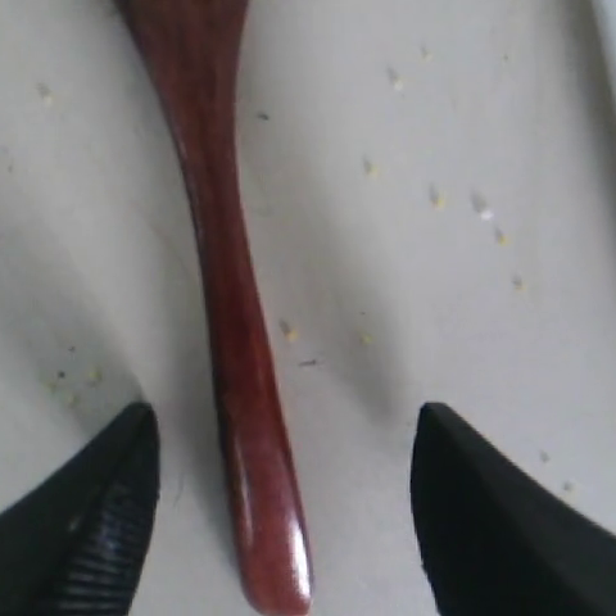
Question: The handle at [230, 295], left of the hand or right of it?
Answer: The answer is left.

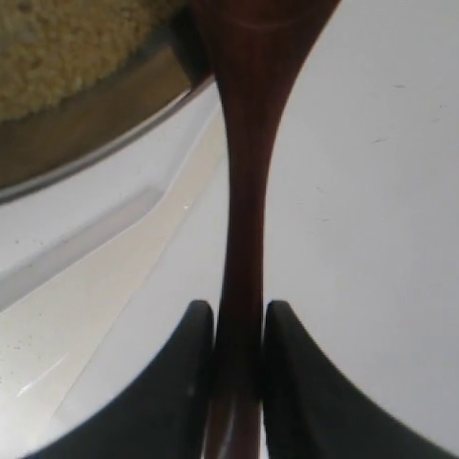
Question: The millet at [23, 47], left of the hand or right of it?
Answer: The answer is left.

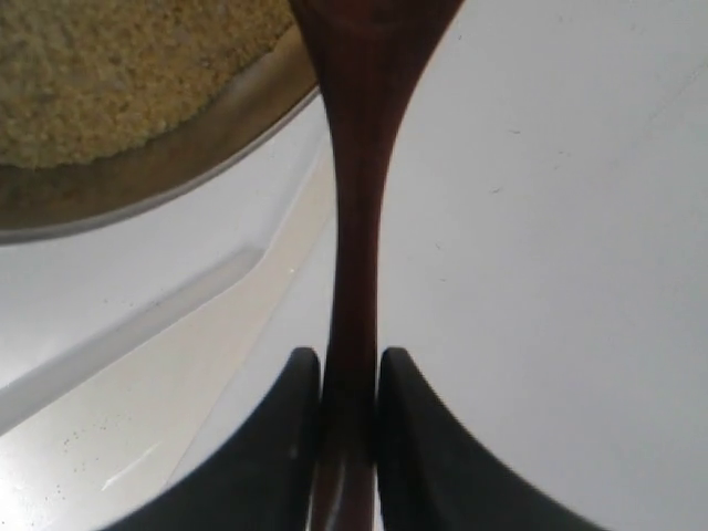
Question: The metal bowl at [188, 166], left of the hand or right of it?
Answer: The answer is left.

